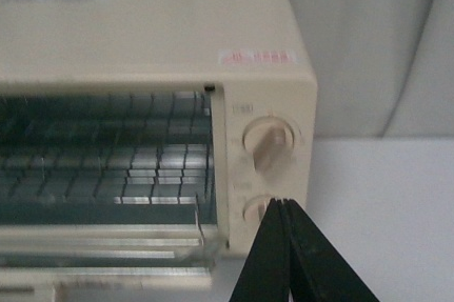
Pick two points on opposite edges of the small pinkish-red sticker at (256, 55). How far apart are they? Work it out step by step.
Actual size ≈ 5.4 cm
Edge pixels: (218, 57), (295, 55)
Size in pixels = √((295 - 218)² + (57 - 55)²) = 77 px
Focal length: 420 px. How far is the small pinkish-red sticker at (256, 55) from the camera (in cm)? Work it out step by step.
Depth = focal length · actual size / size in pixels = 420 · 5.4 / 77 = 29.5 cm
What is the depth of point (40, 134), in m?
0.47
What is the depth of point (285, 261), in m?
0.08
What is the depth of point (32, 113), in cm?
48.2
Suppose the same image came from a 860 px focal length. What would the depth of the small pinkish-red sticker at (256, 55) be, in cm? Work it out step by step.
Depth = focal length · actual size / size in pixels = 860 · 5.4 / 77 = 60.3 cm
